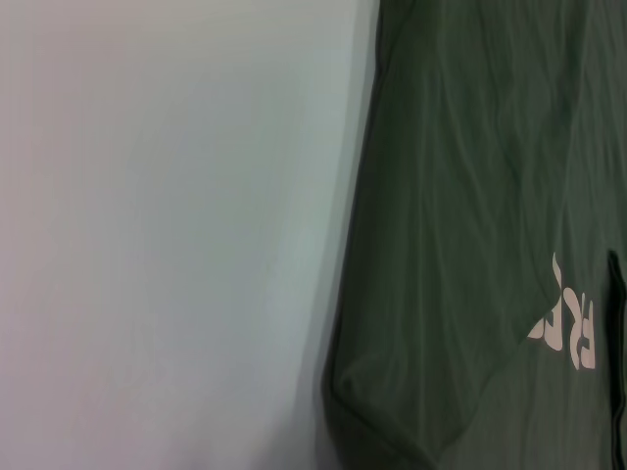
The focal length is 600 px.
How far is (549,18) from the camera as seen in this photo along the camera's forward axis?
401 millimetres

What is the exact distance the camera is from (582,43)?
1.450ft

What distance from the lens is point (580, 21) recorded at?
17.74 inches
